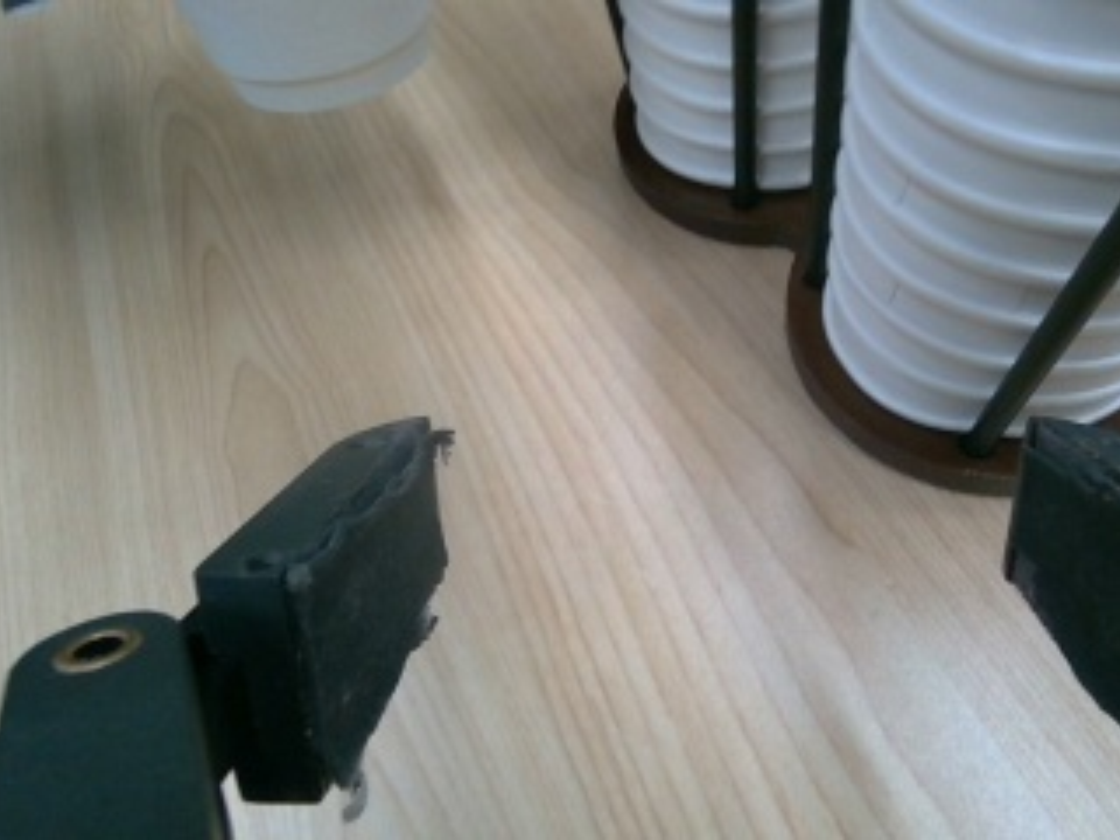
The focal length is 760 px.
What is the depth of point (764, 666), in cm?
17.7
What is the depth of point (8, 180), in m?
0.305
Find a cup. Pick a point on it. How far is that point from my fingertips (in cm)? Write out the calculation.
Where the fingertips would meet: at (723, 463), depth ≈ 11.2 cm
Cup: at (306, 54), depth ≈ 20.3 cm
Ahead = object depth − fingertip depth = 20.3 − 11.2 = 9.1 cm
Right of the fingertips ≈ -10.5 cm
Down from the fingertips ≈ -10.4 cm
Distance = √(ahead² + right² + down²) = √(9.1² + (-10.5)² + (-10.4)²) = 17.4 cm
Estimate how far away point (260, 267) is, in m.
0.263
